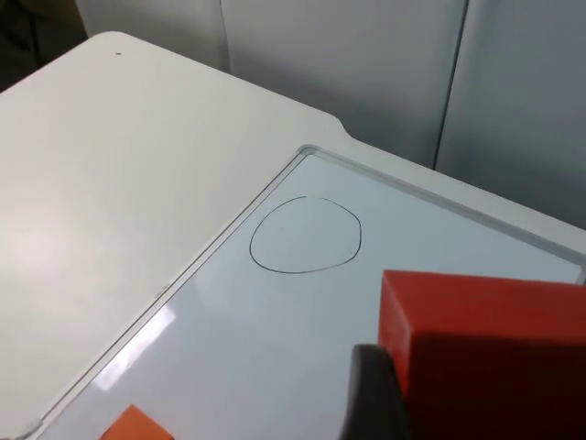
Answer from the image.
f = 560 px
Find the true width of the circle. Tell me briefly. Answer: Looks like 130 millimetres.
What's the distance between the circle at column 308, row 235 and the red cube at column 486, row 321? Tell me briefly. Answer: I get 572 millimetres.
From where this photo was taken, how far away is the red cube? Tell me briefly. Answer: It's 99 millimetres away.
